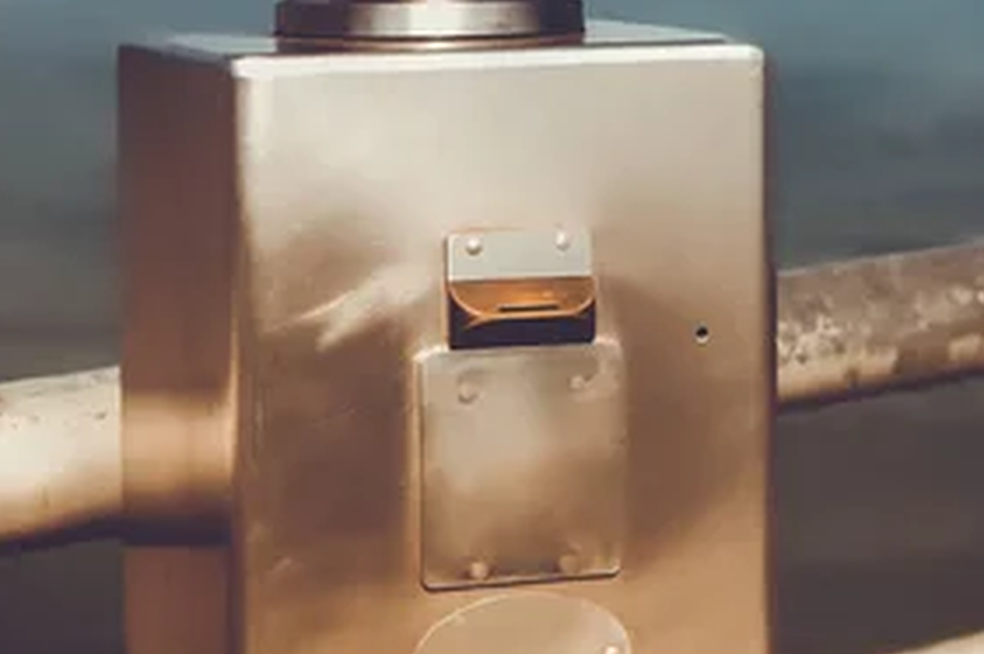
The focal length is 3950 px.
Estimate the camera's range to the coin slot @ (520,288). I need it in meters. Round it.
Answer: 1.8m
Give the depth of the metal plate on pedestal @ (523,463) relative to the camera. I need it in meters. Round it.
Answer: 1.8m
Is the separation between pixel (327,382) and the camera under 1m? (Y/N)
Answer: N
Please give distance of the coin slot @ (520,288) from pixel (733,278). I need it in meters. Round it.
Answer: 0.1m
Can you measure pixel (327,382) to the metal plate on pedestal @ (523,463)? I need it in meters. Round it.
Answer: 0.1m
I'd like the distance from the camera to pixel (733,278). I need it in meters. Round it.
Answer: 1.8m
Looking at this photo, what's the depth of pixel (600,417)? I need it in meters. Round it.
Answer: 1.8m
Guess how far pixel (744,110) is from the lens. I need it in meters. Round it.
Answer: 1.8m
